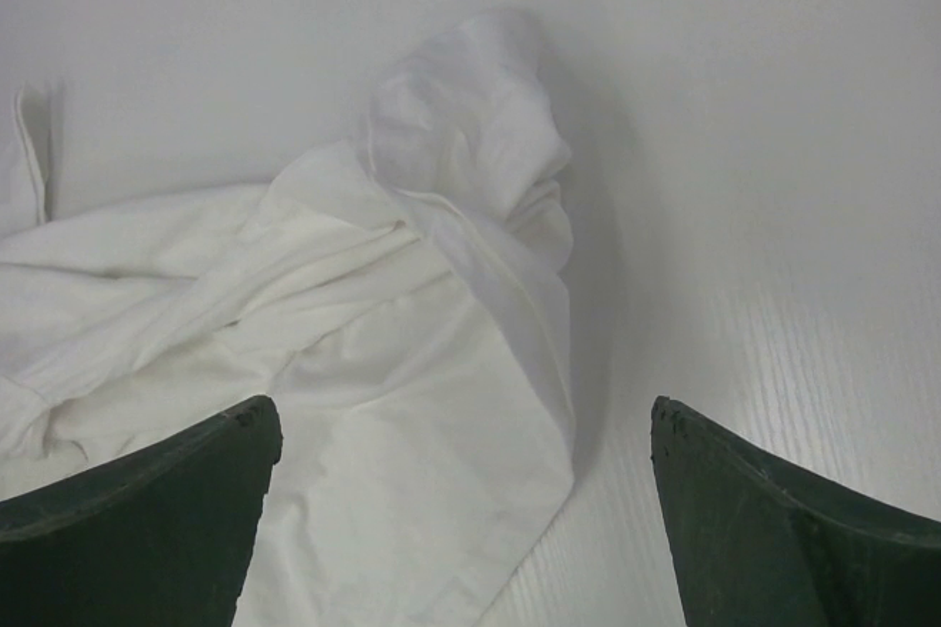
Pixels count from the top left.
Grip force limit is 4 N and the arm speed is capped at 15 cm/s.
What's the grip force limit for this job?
The grip force limit is 4 N.

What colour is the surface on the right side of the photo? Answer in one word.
White

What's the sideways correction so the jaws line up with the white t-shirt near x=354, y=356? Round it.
6 centimetres left.

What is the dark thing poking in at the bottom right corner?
A gripper finger

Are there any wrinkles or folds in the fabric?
Yes, plenty of them.

